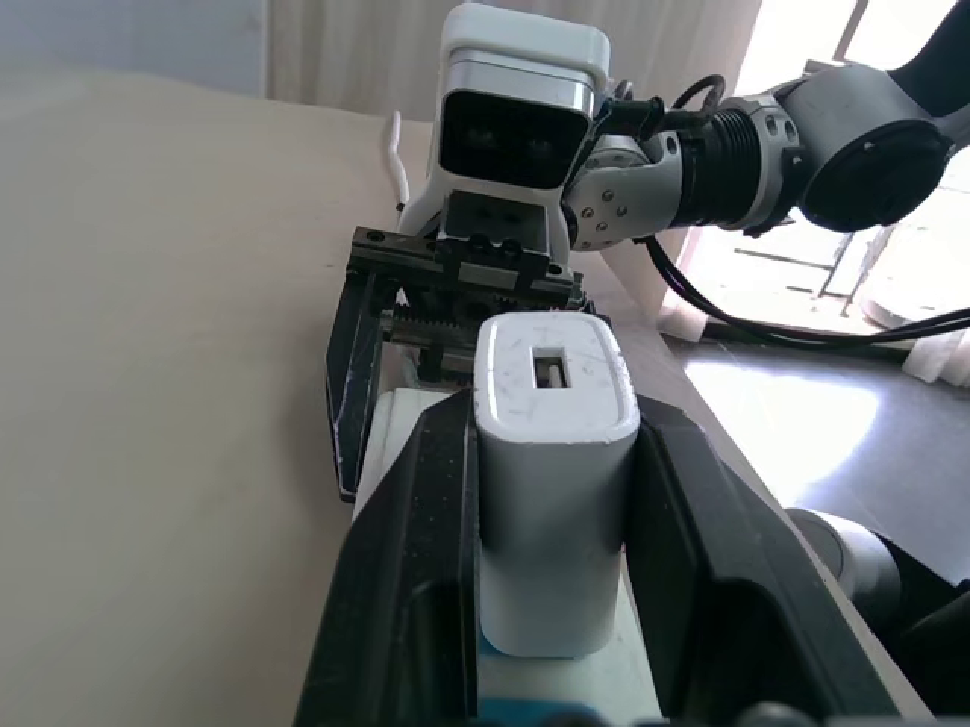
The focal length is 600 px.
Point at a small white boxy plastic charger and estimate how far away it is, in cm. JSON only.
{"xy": [555, 455], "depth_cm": 7.9}
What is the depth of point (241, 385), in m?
0.202
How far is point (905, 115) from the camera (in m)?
0.262
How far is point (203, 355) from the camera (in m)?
0.213
